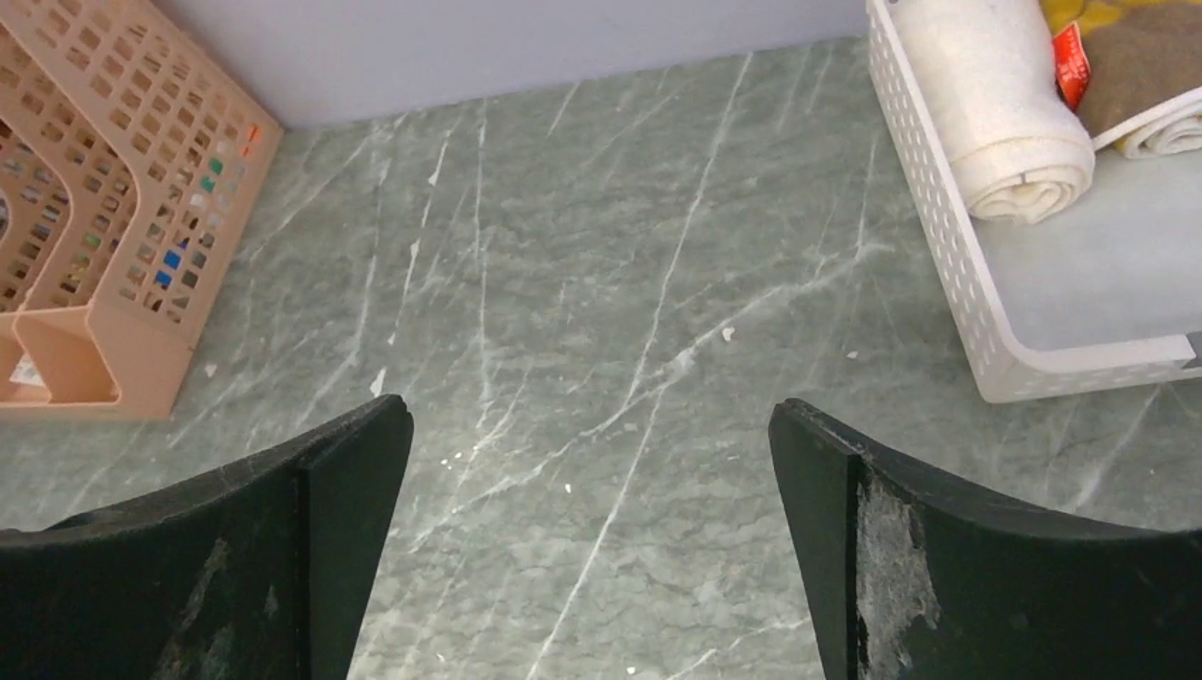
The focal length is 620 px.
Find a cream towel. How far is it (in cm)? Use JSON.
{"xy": [1007, 128], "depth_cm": 32.6}
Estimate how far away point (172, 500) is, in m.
0.09
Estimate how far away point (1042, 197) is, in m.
0.34
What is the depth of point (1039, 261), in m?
0.36
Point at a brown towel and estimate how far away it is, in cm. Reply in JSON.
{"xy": [1134, 78], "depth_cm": 33.3}
